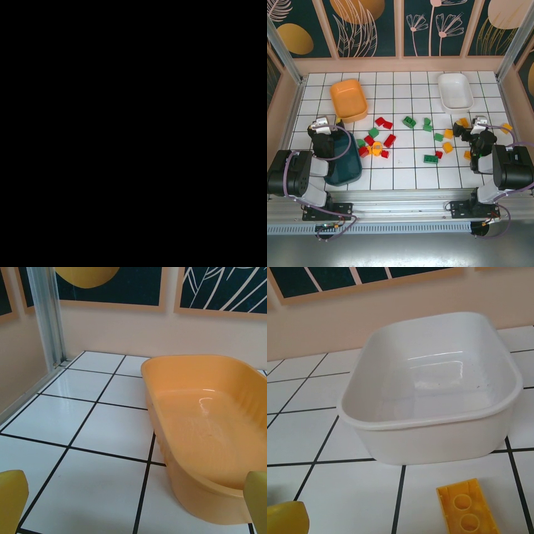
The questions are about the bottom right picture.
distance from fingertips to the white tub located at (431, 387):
0.26m
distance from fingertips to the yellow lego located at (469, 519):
0.09m
